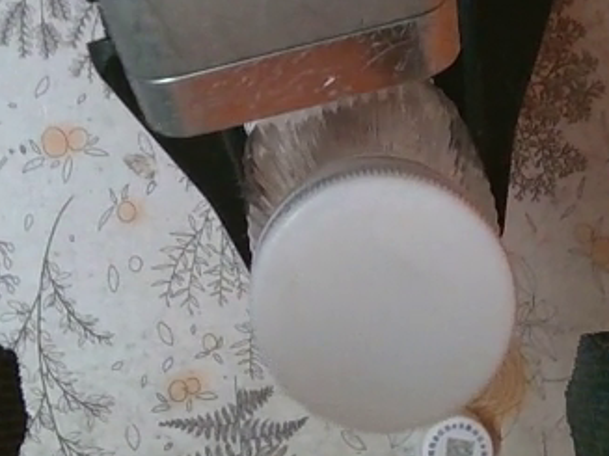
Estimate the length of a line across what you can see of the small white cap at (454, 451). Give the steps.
True span ≈ 2.9 cm
Edges: (421, 451), (492, 451)
Span in the image = 492 - 421 = 71 px
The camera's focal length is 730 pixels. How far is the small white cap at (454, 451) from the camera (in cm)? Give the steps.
Depth = focal length × true span / span in the image = 730 × 2.9 / 71 = 29.8 cm
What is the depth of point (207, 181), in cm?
16.1
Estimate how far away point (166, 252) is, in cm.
30.5
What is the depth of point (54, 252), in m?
0.304
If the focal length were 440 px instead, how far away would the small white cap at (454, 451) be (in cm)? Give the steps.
Depth = focal length × true span / span in the image = 440 × 2.9 / 71 = 18.0 cm
